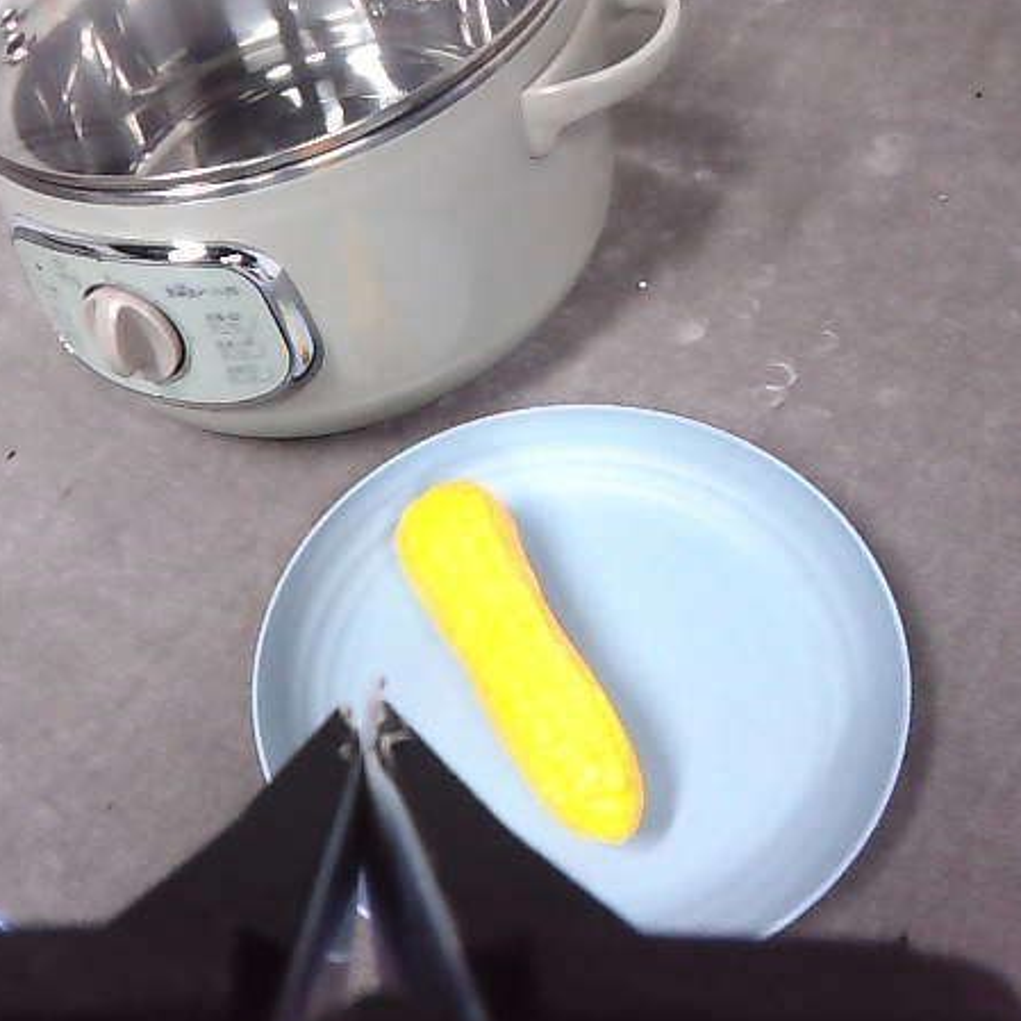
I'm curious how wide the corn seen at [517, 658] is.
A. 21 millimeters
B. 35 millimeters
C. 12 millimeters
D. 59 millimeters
B.
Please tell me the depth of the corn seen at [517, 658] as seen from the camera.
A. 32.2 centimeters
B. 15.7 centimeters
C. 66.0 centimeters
A.
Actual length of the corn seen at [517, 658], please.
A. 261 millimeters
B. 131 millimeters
B.
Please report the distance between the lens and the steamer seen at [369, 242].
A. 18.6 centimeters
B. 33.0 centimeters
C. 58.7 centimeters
B.
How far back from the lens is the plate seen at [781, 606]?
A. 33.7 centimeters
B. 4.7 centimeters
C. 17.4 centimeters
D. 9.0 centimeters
A.
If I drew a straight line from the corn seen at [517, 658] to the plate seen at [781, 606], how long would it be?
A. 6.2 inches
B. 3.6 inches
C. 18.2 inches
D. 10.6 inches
B.
